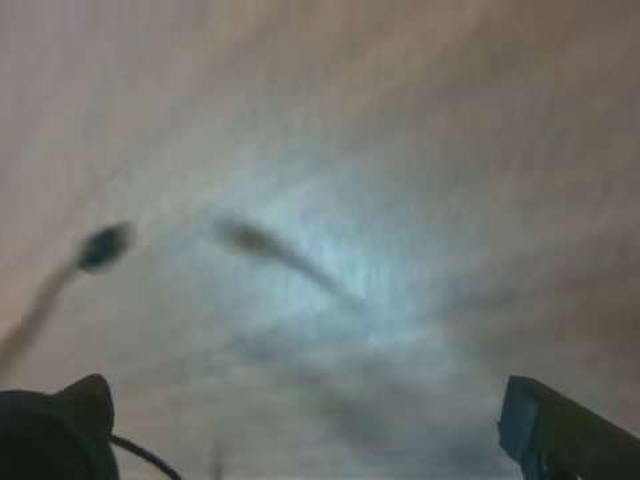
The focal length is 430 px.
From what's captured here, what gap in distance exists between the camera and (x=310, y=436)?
169mm

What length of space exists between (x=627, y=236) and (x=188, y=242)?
180 mm

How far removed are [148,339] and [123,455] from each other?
78 mm

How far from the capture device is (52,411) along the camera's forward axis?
7.3cm

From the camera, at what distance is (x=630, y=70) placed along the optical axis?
10.7cm

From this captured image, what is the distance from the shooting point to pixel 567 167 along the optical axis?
116mm

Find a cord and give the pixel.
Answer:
(152, 459)

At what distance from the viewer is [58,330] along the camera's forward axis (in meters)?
0.310

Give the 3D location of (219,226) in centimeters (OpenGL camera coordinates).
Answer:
(-4.7, 0.7, -20.2)

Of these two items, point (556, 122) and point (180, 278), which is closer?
point (556, 122)

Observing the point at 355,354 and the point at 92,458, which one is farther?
the point at 355,354

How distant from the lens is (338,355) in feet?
0.528

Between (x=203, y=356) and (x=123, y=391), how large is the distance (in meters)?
0.083

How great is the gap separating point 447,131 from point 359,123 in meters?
0.033

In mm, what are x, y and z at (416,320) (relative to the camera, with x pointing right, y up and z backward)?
(32, -26, -142)

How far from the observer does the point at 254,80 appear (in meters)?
0.188

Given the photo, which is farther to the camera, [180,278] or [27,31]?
[27,31]

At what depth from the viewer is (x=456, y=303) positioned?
0.439 feet
